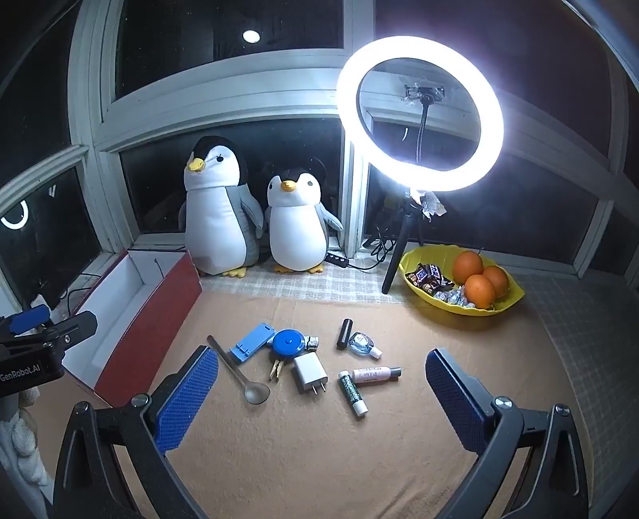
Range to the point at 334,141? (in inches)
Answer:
Around 18.5 in
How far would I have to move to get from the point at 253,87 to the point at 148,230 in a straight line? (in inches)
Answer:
Around 22.5 in
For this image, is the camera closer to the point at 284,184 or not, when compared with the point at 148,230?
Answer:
Yes
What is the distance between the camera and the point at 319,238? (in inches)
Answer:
Around 19.4 in
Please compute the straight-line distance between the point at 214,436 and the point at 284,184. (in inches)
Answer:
Around 16.8 in
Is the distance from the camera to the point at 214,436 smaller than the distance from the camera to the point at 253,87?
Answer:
Yes
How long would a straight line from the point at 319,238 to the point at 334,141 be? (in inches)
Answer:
Around 8.4 in
